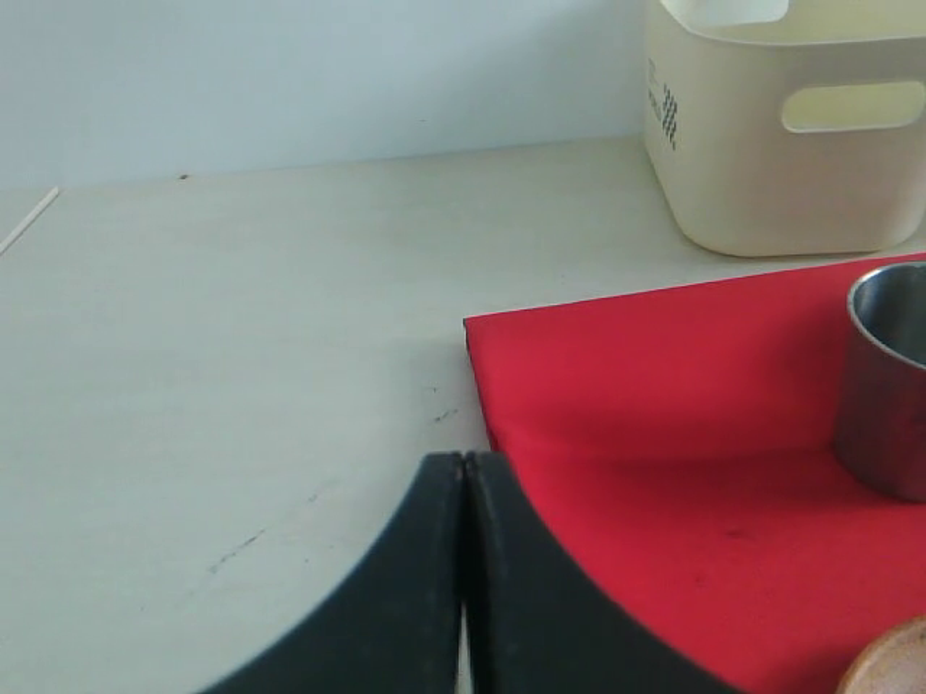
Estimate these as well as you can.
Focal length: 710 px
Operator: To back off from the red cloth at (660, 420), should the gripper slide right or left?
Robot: left
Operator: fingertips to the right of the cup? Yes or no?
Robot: no
